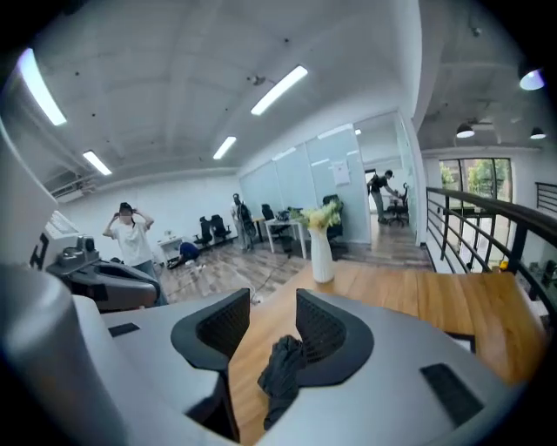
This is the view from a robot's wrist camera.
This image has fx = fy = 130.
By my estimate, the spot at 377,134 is 311 centimeters from the camera.
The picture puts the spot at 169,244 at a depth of 336 centimeters.
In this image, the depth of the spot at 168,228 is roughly 337 centimeters.
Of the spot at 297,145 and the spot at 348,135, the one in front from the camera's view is the spot at 348,135.
